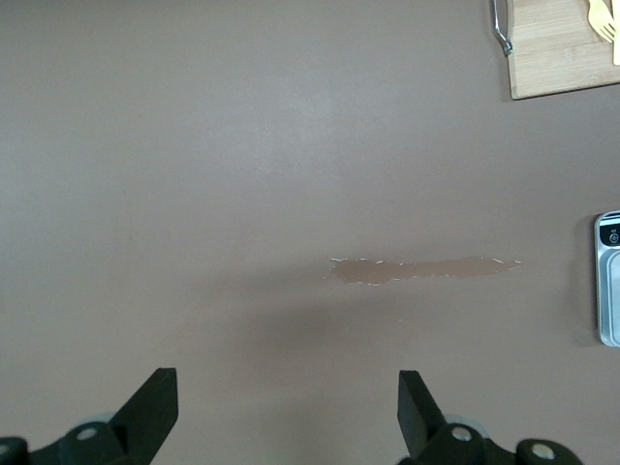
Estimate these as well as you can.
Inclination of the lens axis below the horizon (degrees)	82
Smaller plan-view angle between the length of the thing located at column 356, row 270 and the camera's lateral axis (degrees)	1
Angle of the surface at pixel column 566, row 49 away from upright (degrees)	86
